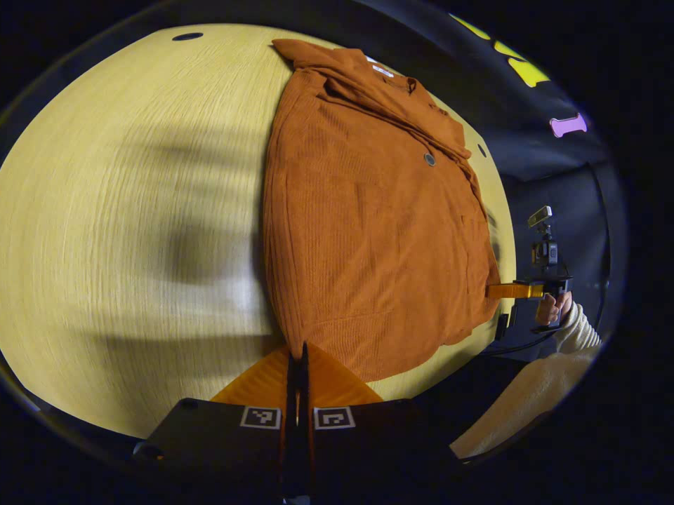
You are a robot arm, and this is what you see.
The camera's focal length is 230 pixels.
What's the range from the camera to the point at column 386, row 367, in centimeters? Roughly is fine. Its depth is about 23cm.
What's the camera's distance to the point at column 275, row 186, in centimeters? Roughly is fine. Looks like 17cm.
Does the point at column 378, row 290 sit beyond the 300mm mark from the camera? nope
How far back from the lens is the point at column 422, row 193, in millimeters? The point at column 422, row 193 sits about 289mm away.
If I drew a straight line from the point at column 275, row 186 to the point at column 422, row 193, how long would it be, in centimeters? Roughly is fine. Roughly 21cm in a straight line.
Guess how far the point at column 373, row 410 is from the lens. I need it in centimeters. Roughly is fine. About 6cm from the camera.
